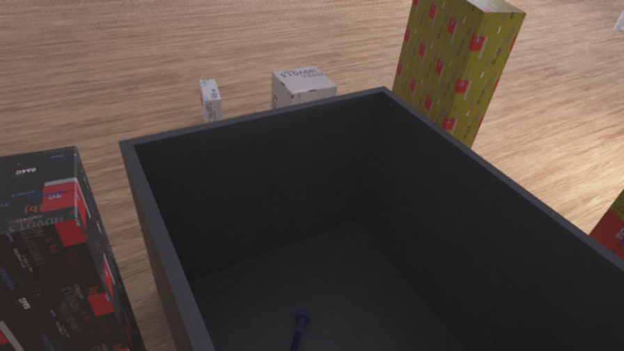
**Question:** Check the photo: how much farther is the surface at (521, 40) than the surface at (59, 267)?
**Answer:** around 1.121 m

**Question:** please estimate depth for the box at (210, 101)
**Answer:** around 0.710 m

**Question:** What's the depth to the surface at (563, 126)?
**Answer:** around 0.904 m

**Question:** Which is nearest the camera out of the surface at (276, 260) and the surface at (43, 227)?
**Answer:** the surface at (43, 227)

